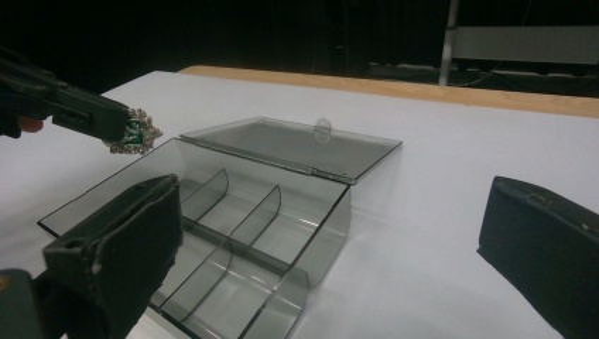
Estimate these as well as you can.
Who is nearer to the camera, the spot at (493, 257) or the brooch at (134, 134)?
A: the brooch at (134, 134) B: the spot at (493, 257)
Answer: B
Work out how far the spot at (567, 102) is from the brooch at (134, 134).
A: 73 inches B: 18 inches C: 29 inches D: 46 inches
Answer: B
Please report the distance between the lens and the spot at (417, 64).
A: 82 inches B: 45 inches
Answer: A
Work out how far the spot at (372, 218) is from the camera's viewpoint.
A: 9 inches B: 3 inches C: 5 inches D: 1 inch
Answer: A
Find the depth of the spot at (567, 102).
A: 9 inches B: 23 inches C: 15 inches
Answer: C
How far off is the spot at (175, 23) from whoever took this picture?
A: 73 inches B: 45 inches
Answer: B
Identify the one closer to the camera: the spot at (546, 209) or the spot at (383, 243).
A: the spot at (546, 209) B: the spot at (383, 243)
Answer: A
